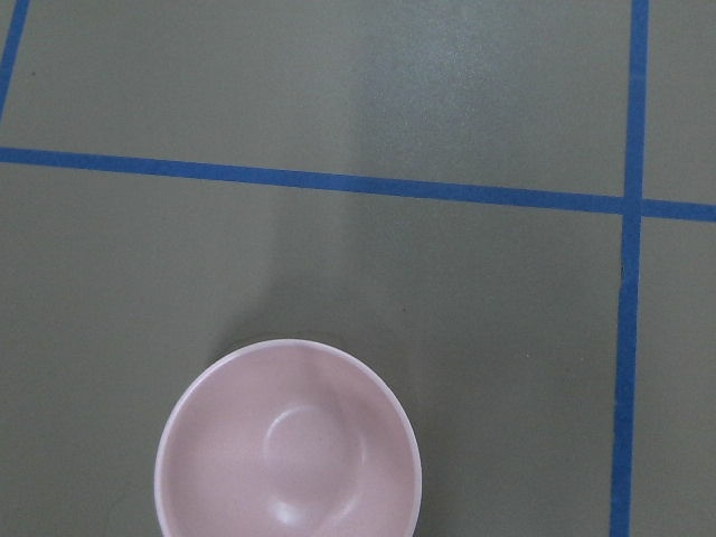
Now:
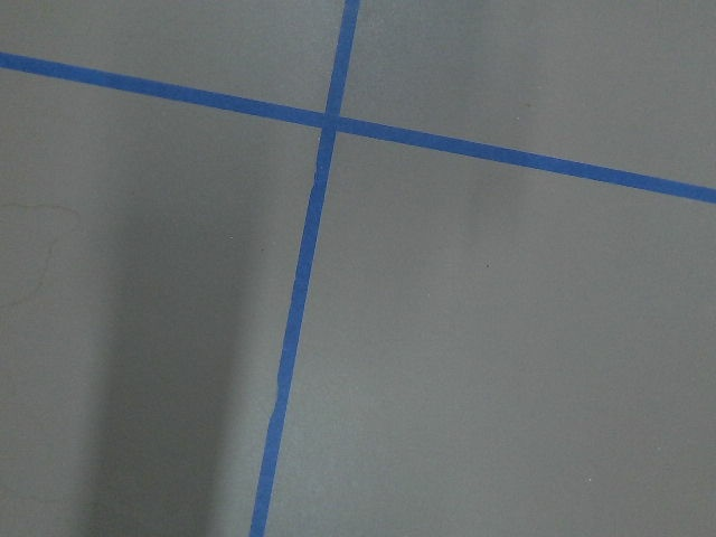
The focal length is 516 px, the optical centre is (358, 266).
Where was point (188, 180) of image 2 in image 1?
[468, 289]
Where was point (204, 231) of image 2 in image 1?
[493, 349]
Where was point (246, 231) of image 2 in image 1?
[545, 345]
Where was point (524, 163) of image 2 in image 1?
out of view
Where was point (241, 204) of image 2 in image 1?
[535, 313]
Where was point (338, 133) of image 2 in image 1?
[643, 219]
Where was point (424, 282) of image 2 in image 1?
out of view
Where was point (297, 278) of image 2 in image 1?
[616, 401]
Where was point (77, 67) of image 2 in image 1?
[335, 175]
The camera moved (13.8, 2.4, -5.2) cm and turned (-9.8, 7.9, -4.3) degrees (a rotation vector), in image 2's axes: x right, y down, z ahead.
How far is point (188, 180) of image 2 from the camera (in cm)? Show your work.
Match in image 1: (468, 289)
Lens distortion: small
Without the rotation = (468, 289) rotated by (9.8, -7.9, 4.3) degrees = (397, 206)
Shift in x = 397 - 188 = 209 px
Pixels from centre = 397 - 358 = 39 px
Depth = (focal length × move right - pixels from centre × move ahead) / shift = (516 × 13.8 - 39 × (-5.2)) / 209 = (7120.8 - (-202.8)) / 209 = 7323.6 / 209 = 35.0 cm
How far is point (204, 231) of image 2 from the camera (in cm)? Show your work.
Match in image 1: (493, 349)
Lens distortion: small
Without the rotation = (493, 349) rotated by (9.8, -7.9, 4.3) degrees = (415, 266)
Shift in x = 415 - 204 = 211 px
Pixels from centre = 415 - 358 = 57 px
Depth = (focal length × move right - pixels from centre × move ahead) / shift = (516 × 13.8 - 57 × (-5.2)) / 211 = (7120.8 - (-296.4)) / 211 = 7417.2 / 211 = 35.2 cm
